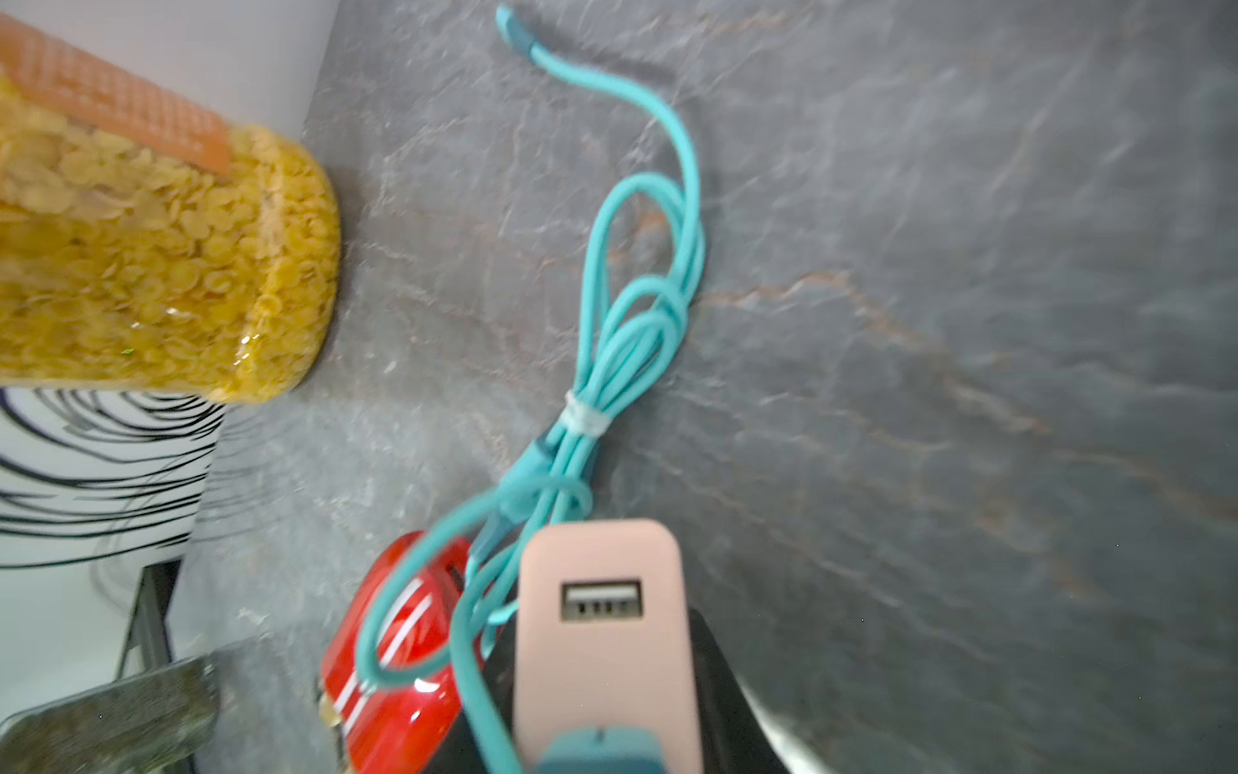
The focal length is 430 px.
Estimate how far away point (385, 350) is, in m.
0.20
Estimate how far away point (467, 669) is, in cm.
7.1
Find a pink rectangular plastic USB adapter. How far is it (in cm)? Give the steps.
Location: (603, 643)
Edges: (516, 646), (690, 646)
Span in the image = 690 − 516 = 174 px
Actual span ≈ 2.6 cm
Depth = focal length × actual span ÷ span in the image = 430 × 2.6 ÷ 174 = 6.4 cm
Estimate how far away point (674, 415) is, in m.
0.11
